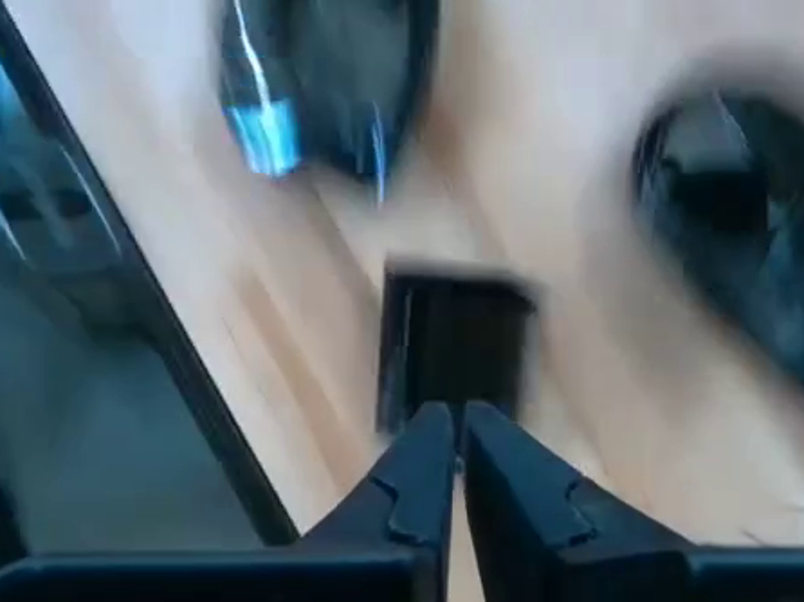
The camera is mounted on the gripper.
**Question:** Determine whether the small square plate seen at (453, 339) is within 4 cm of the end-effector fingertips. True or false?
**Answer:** False

